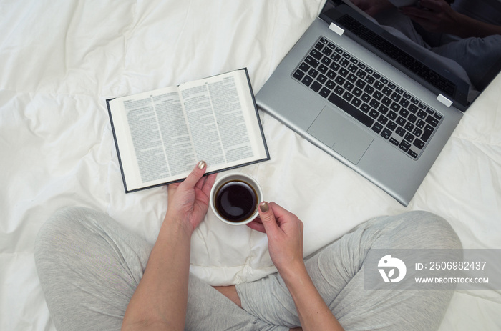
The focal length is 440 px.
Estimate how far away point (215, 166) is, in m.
0.787
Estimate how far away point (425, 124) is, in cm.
80.5
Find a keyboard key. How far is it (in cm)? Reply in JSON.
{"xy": [351, 110], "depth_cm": 80.4}
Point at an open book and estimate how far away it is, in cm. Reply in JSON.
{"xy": [187, 130], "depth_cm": 79.3}
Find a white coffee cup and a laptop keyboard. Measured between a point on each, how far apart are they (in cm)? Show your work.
White coffee cup: at (235, 199), depth: about 73.6 cm
Laptop keyboard: at (368, 96), depth: about 80.8 cm
Difference in the image plane: about 30.4 cm
Depth difference = 80.8 - 73.6 = 7.2 cm
Straight-line distance = sqrt(difference in the image plane^2 + depth difference^2) = sqrt(30.4^2 + 7.2^2) = 31.2 cm
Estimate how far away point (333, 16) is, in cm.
81.7
